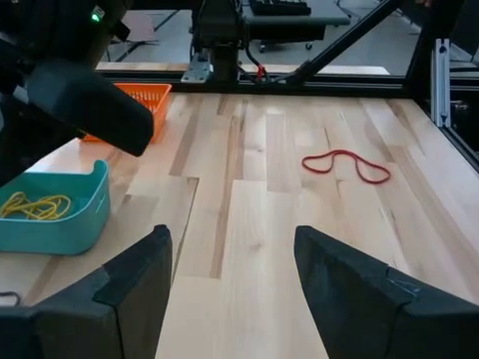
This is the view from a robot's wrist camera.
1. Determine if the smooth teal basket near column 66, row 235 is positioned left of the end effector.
Yes
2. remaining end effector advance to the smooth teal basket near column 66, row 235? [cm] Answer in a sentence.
Projected onto the approach axis, the distance from the fingertips to the smooth teal basket near column 66, row 235 comes to 16.9 cm.
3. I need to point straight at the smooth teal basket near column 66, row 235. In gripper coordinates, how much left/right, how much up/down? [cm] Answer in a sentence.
The in-plane displacement from the gripper axis to the smooth teal basket near column 66, row 235 amounts to 14.1 cm to the left and 9.4 cm down.
